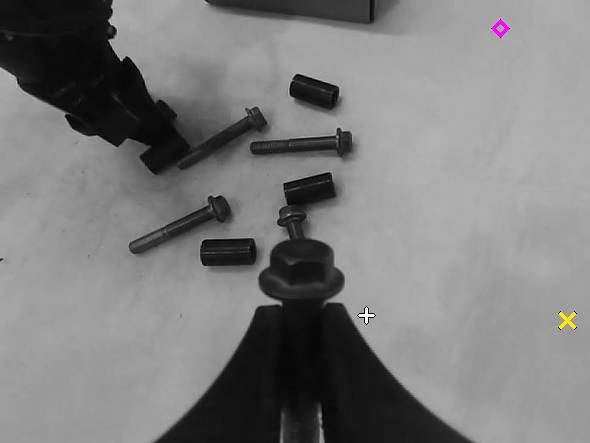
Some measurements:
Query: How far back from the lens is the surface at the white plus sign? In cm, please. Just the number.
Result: 27.9
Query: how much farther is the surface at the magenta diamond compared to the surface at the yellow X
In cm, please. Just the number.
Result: 7.9
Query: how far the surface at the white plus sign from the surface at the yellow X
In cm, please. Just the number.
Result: 11.4
